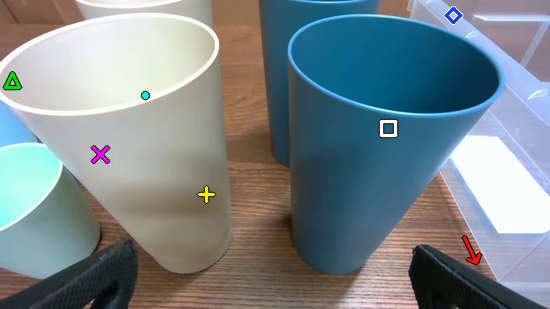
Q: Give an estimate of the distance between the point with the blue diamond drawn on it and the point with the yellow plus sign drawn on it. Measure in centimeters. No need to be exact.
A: 25 centimetres
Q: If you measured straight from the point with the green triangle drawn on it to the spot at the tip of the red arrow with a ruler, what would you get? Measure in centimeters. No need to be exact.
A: 32 centimetres
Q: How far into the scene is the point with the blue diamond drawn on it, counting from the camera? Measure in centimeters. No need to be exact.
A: 24 centimetres
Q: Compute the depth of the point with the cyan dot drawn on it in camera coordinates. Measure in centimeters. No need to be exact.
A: 17 centimetres
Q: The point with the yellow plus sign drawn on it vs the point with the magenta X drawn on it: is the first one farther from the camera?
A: yes
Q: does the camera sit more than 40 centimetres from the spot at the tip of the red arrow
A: no
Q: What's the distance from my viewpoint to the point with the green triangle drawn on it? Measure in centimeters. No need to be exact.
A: 12 centimetres
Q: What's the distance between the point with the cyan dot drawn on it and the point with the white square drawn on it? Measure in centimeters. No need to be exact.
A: 15 centimetres
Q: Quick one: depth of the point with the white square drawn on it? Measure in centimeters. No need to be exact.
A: 10 centimetres
